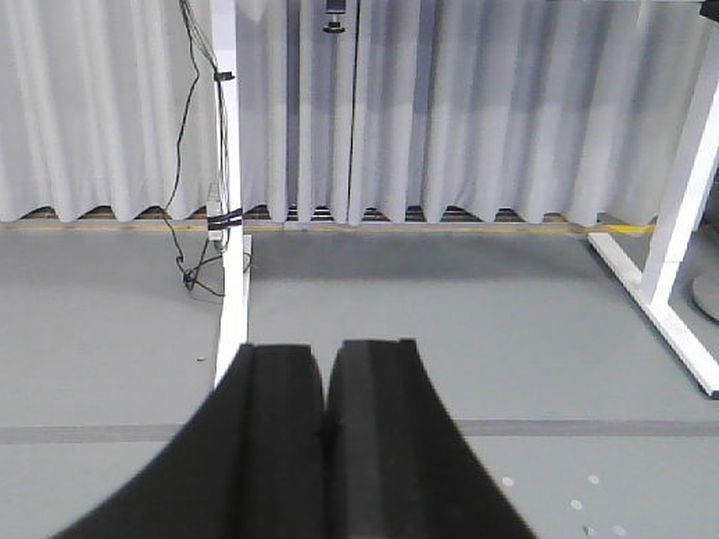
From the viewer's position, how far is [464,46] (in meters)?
1.80

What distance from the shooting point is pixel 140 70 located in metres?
1.78

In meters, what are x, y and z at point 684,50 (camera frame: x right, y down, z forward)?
(0.877, -0.592, 1.861)

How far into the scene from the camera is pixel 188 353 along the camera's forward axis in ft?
5.00

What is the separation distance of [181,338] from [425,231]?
839 millimetres

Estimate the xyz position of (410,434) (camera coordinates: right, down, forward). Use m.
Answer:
(0.007, 0.023, 0.099)

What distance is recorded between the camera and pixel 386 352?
0.12 metres

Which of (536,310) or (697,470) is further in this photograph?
(536,310)

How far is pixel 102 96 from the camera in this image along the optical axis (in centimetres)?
176.1

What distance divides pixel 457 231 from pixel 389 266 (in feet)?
1.00

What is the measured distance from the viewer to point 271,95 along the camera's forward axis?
1.80 m

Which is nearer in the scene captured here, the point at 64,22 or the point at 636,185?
the point at 64,22

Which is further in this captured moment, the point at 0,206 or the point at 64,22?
the point at 0,206

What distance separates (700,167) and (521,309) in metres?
0.52

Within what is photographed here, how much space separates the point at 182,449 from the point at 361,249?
1885 mm

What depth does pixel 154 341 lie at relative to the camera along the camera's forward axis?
154.9 centimetres

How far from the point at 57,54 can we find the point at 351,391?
1891mm

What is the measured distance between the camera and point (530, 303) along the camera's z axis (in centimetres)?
179.1

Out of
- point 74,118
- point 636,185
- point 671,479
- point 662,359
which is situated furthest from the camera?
point 636,185

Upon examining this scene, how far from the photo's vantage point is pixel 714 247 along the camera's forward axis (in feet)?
6.85

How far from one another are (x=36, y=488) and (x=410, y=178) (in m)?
1.27

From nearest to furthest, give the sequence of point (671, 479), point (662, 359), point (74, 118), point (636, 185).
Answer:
1. point (671, 479)
2. point (662, 359)
3. point (74, 118)
4. point (636, 185)

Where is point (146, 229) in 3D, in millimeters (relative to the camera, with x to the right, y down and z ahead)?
(-621, -115, 1965)
